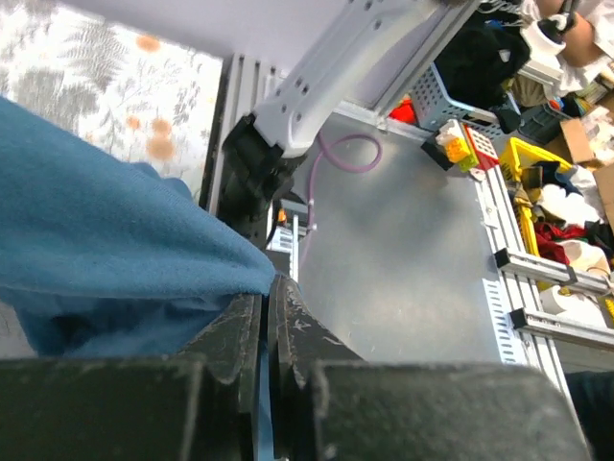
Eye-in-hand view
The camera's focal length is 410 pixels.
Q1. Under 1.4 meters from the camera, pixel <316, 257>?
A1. Yep.

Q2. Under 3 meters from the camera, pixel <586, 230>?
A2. Yep.

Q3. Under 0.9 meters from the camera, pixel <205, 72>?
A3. Yep.

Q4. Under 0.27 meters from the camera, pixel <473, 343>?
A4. Nope.

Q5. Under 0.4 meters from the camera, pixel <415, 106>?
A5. Nope.

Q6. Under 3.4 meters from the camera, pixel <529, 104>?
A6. Yep.

